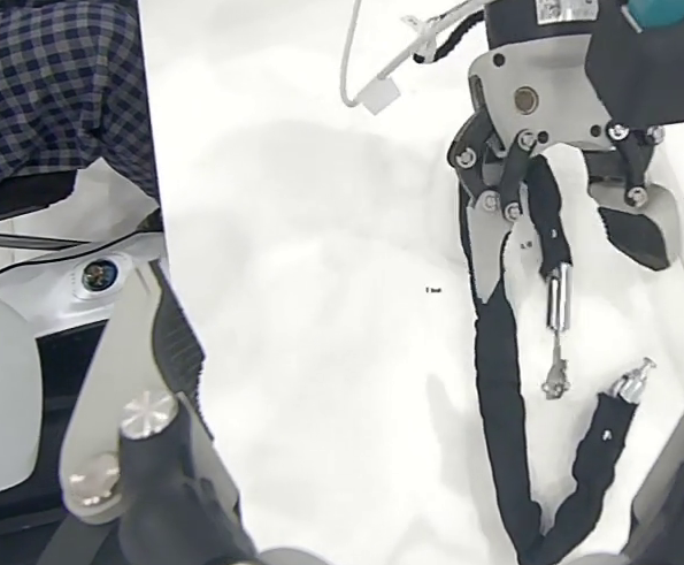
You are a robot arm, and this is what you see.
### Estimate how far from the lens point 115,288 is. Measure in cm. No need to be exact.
80 cm.

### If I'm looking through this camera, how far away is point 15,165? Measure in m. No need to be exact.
0.71 m.

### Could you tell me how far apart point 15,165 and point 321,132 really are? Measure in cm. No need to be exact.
42 cm.

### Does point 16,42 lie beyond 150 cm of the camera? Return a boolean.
False

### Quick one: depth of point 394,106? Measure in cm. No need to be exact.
48 cm.

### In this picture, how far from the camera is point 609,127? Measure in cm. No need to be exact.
23 cm.

